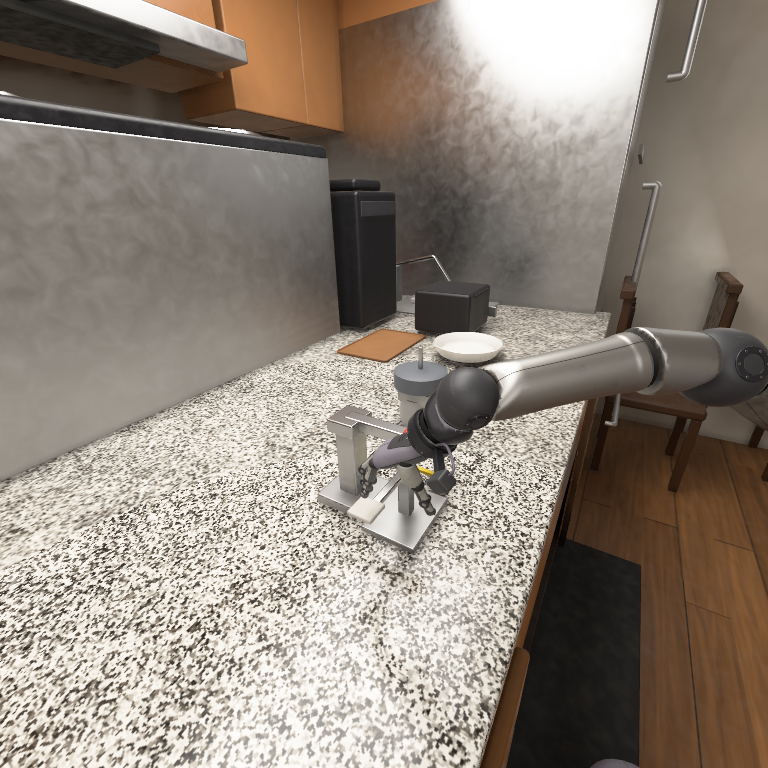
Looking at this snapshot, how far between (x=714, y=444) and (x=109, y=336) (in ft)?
10.62

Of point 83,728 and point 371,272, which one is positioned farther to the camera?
point 371,272

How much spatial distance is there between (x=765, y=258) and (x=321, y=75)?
2.63 meters

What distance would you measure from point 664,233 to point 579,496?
5.358ft

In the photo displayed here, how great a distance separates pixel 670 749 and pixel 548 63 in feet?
8.47

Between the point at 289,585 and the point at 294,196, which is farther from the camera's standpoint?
the point at 294,196

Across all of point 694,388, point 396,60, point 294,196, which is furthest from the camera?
point 396,60

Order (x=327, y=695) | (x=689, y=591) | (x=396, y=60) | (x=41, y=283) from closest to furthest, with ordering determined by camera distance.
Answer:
1. (x=327, y=695)
2. (x=41, y=283)
3. (x=689, y=591)
4. (x=396, y=60)

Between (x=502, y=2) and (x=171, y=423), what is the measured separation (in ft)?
7.42

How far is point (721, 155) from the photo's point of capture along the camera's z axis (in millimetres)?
2076

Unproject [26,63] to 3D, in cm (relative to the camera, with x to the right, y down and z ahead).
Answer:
(-148.0, -132.7, 161.7)

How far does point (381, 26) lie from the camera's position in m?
2.06

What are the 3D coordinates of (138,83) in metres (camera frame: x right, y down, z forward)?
(-1.071, -1.310, 1.703)

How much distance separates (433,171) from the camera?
2.19 m

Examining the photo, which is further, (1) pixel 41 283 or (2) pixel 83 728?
(1) pixel 41 283

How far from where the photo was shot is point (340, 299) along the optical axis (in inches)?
71.81

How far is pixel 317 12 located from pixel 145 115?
3.421ft

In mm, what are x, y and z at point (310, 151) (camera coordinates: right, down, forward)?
(-274, -867, 1456)

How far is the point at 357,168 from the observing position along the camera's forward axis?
7.950 ft

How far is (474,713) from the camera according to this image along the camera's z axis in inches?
18.06

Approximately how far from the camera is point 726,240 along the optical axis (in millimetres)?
2188

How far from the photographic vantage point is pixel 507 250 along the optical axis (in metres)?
2.15

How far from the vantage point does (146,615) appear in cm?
57.9
